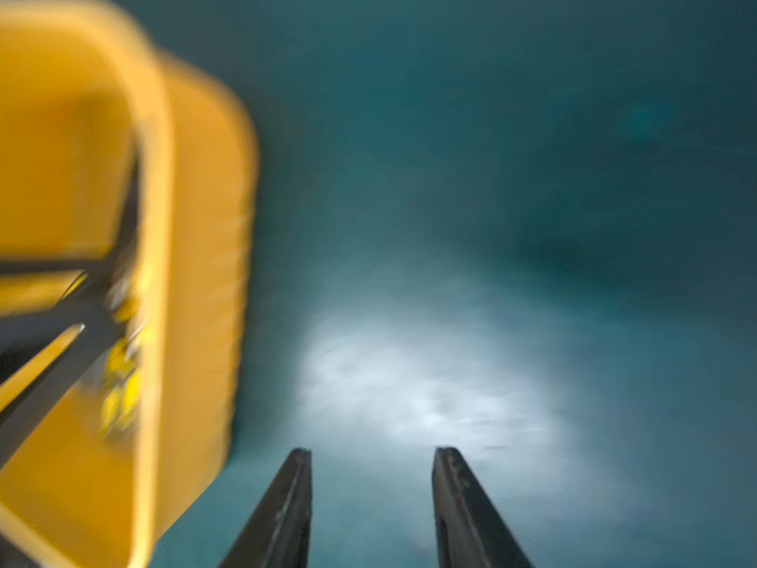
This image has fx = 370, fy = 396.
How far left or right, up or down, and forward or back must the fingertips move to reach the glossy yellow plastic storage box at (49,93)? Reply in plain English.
From the current fingertip position, the glossy yellow plastic storage box at (49,93) is reached by moving 6.7 inches left, 3.1 inches up and 6.2 inches forward.
